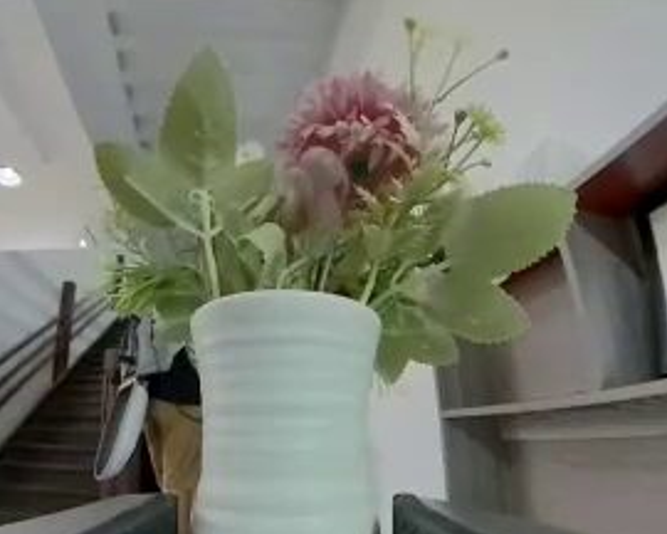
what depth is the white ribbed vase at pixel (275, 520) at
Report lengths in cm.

7 centimeters

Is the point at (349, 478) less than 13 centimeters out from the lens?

yes

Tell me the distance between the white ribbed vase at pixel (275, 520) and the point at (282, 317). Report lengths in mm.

47 millimeters

